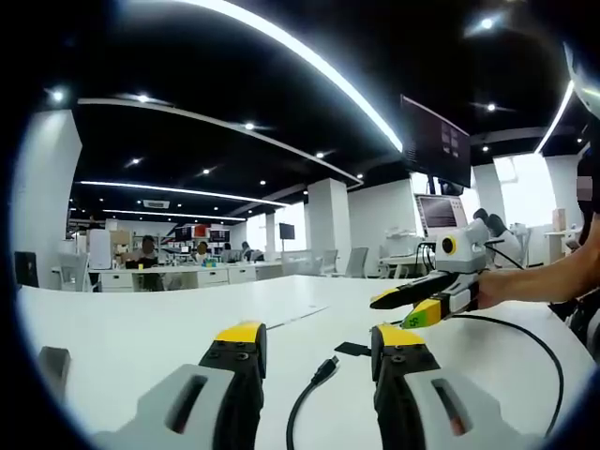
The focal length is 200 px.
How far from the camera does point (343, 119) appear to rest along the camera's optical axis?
2.814 meters

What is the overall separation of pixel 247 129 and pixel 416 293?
2.889 meters

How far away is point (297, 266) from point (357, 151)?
268.0cm

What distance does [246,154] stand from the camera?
3627 millimetres

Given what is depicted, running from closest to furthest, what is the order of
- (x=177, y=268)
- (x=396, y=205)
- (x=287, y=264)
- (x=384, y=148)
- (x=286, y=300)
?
(x=286, y=300), (x=177, y=268), (x=287, y=264), (x=384, y=148), (x=396, y=205)

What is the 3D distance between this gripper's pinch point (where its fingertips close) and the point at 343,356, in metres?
0.194

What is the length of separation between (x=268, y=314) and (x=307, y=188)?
5.221 m

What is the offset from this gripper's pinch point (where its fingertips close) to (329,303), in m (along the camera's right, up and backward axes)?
(0.046, -0.167, -0.445)

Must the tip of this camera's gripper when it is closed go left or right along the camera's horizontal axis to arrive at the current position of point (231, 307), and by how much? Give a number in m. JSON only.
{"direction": "left", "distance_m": 0.246}

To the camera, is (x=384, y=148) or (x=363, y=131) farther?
(x=384, y=148)

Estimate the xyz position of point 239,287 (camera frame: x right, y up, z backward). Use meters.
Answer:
(-0.354, -0.263, -0.854)

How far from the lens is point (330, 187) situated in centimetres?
478.0

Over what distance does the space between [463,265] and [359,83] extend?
2.603 m

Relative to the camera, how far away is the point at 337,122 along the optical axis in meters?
2.878

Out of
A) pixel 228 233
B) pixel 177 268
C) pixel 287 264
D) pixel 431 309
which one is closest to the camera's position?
pixel 431 309

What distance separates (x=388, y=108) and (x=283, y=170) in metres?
2.834

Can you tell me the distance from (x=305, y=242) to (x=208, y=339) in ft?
17.747

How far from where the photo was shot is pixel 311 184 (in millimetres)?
5207

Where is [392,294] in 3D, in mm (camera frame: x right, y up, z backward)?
(110, -91, -258)

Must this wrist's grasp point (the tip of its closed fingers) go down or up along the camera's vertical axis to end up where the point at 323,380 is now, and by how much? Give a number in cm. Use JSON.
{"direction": "down", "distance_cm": 13.5}

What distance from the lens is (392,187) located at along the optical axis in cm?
492.3

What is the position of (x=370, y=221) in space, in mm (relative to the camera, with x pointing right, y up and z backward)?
(1507, 255, -5222)

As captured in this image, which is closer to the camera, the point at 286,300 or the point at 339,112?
the point at 286,300

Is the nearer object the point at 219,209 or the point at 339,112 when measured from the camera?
the point at 339,112

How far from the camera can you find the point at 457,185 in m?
0.899

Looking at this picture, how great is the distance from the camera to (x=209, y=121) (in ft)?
6.707

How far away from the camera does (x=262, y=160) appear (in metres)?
3.970
